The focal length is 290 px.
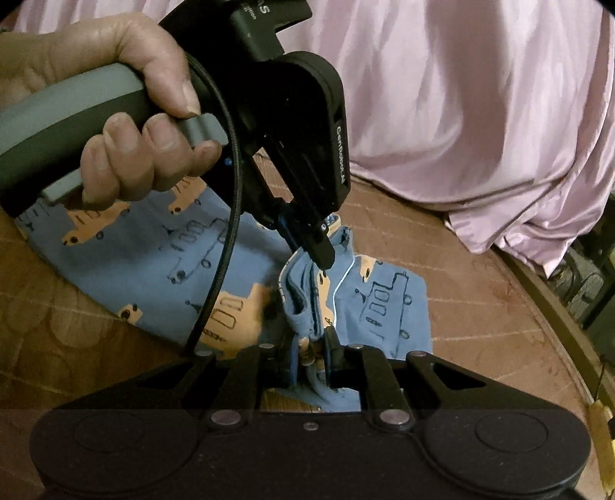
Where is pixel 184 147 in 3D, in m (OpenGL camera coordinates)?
(-0.053, 0.049, -0.104)

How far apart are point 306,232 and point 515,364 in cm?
30.1

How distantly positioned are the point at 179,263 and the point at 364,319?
0.477 ft

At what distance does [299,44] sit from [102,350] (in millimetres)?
476

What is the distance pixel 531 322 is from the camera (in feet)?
1.222

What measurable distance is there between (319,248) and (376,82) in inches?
15.31

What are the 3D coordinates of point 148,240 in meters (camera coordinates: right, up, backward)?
(-0.132, 0.021, -0.207)

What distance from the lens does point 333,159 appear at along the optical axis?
127 millimetres

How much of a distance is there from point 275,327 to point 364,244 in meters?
0.179

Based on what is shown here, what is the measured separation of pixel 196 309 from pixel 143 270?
52 millimetres

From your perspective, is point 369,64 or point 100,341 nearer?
point 100,341

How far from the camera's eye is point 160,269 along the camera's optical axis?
193 mm

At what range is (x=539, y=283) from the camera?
0.446 meters

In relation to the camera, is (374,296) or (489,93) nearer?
(374,296)

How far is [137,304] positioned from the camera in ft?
0.538

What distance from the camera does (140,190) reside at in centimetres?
10.2

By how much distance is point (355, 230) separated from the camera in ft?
1.160

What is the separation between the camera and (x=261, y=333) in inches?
7.37

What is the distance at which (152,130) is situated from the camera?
0.092 metres

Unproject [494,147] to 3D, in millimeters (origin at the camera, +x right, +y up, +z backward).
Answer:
(297, 191, -366)

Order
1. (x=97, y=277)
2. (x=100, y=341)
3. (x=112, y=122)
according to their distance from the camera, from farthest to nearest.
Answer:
(x=97, y=277)
(x=100, y=341)
(x=112, y=122)

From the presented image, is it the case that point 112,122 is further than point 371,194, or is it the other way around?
point 371,194

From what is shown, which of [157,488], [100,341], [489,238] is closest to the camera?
[157,488]
